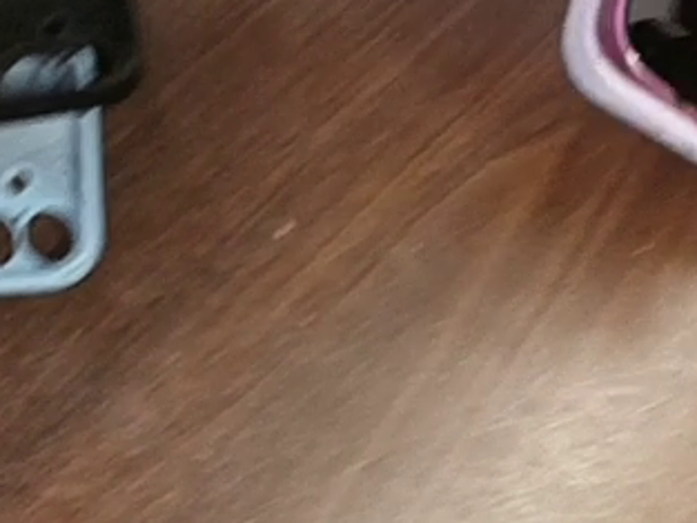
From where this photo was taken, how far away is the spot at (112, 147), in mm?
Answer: That's 219 mm.
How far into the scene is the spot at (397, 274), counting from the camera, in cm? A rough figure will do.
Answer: That's 23 cm.
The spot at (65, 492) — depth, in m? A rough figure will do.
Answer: About 0.20 m from the camera.
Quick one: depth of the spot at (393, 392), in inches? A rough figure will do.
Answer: Around 9 in.
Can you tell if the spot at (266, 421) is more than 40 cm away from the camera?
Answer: no
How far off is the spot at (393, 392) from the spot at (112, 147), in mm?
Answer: Straight line: 114 mm.
